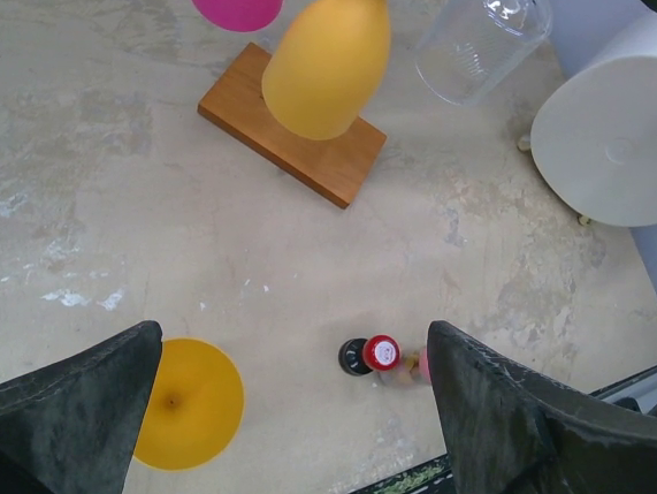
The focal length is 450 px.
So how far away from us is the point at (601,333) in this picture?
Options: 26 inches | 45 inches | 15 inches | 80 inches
26 inches
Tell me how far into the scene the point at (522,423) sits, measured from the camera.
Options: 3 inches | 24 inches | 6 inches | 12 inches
3 inches
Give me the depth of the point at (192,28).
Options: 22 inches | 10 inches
22 inches
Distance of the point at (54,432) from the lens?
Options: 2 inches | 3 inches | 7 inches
3 inches
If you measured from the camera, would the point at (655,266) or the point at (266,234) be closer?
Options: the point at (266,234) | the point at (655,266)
the point at (266,234)
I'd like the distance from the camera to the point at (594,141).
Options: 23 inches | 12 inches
23 inches
